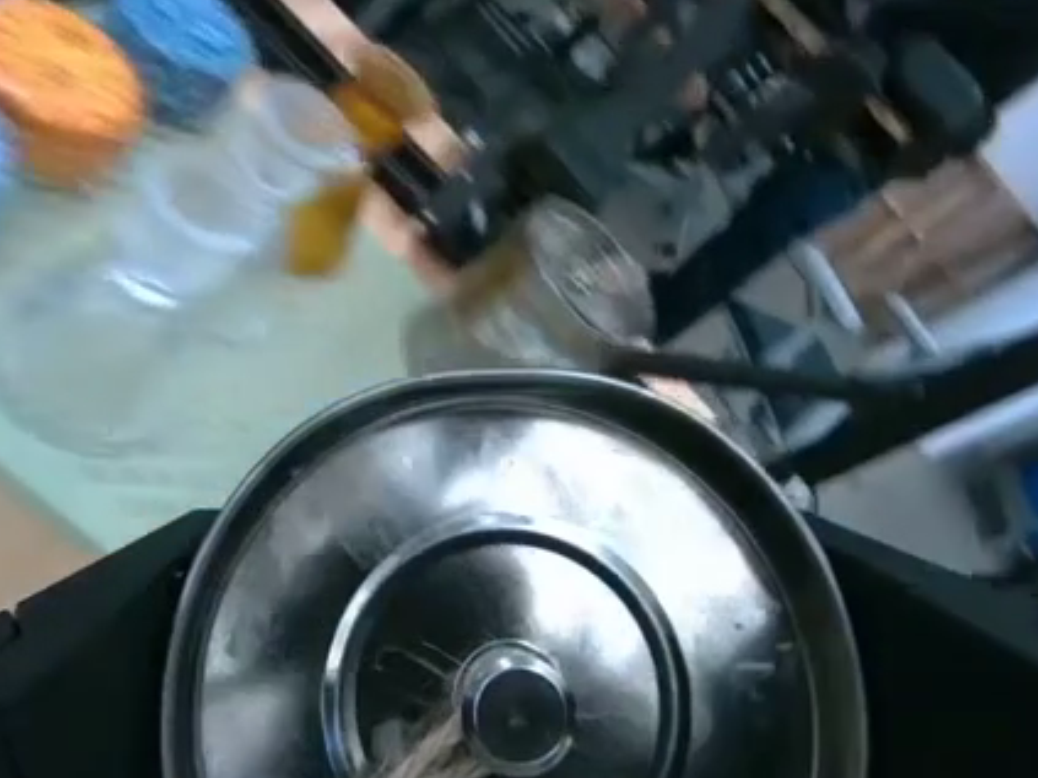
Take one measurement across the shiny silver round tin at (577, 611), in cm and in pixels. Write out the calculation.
True size ~ 7.1 cm
Opposite edges: (177, 611), (845, 611)
Apparent size = 845 - 177 = 668 px
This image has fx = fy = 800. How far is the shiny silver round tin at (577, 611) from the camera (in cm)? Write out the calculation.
Depth = focal length * true size / apparent size = 800 * 7.1 / 668 = 8.5 cm
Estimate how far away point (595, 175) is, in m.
0.679
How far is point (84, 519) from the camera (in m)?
0.260
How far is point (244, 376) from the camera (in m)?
0.335
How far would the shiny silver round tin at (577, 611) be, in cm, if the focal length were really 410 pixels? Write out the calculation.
Depth = focal length * true size / apparent size = 410 * 7.1 / 668 = 4.4 cm
